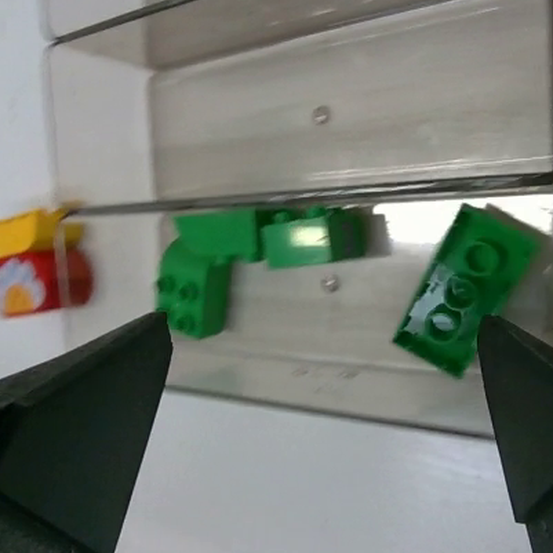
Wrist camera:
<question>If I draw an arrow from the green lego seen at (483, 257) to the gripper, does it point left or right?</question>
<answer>Left.</answer>
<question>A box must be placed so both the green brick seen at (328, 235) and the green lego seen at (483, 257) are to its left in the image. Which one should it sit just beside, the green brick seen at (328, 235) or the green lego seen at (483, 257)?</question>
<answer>The green lego.</answer>
